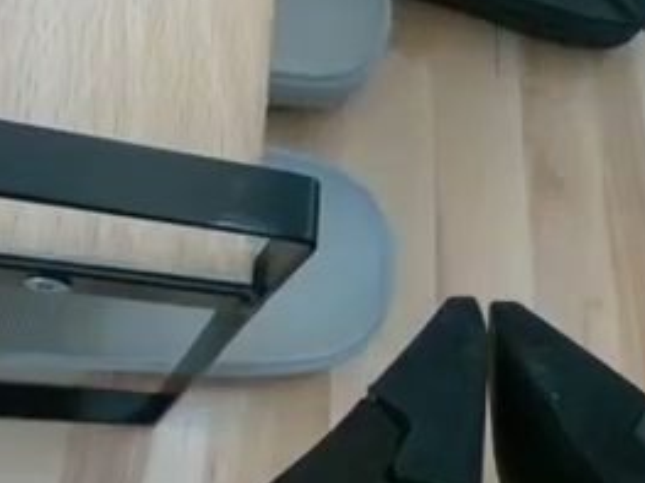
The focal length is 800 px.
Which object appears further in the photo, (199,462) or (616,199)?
(616,199)

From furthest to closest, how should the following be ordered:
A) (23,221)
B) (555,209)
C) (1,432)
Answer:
1. (555,209)
2. (1,432)
3. (23,221)

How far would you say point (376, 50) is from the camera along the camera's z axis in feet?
1.03

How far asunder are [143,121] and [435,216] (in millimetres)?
196

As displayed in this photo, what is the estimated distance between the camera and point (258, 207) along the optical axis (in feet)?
0.39

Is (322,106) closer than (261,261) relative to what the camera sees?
No

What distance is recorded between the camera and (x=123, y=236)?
5.70 inches

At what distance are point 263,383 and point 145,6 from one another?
0.16m

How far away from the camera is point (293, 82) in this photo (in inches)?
11.97

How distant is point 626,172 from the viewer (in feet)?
1.22

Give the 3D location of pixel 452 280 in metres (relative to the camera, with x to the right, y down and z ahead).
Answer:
(0.054, 0.016, 0.323)

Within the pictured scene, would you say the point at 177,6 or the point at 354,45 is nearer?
the point at 177,6

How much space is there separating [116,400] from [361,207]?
0.11 meters

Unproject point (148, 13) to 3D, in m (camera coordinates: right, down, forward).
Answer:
(-0.034, -0.045, 0.159)

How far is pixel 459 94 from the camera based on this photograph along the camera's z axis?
1.174 ft

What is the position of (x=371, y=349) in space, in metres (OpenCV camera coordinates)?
(0.019, 0.041, 0.304)

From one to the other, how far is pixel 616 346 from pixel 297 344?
0.503 feet

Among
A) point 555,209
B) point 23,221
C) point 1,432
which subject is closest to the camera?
point 23,221

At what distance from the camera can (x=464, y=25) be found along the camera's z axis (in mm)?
376

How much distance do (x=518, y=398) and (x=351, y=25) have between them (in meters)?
0.25

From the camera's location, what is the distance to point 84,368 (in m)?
0.26

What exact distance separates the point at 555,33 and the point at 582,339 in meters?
0.15

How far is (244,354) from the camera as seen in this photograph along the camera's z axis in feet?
0.87
